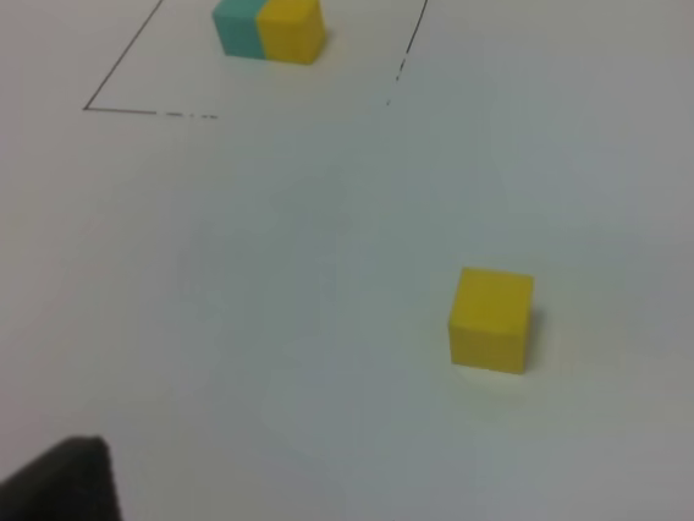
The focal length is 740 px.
remaining end effector advance to the yellow block seen at (493, 302)?
[1] 254 millimetres
[2] 61 millimetres
[3] 125 millimetres
=> [1]
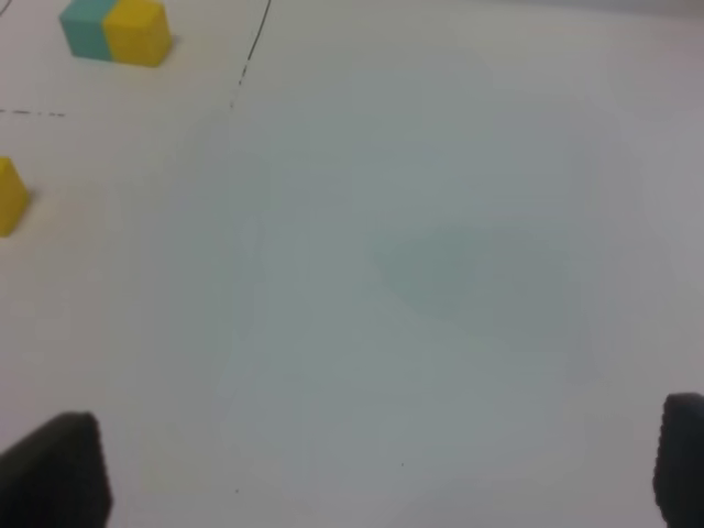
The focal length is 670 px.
remaining end effector advance to the yellow cube seen at (13, 193)?
[1] 350 millimetres
[2] 743 millimetres
=> [1]
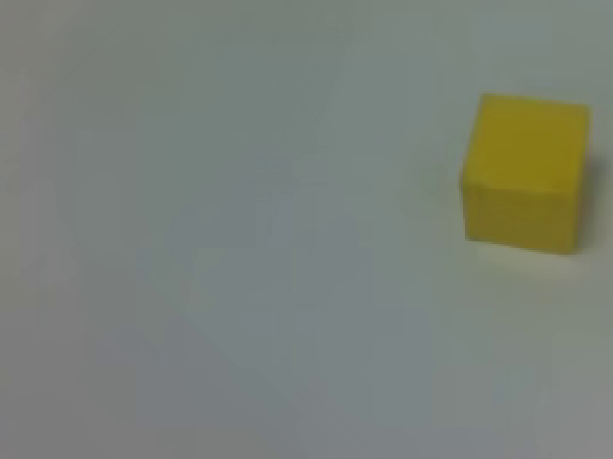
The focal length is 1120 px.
remaining end effector advance to the yellow block seen at (528, 147)?
[1] 445 millimetres
[2] 254 millimetres
=> [2]
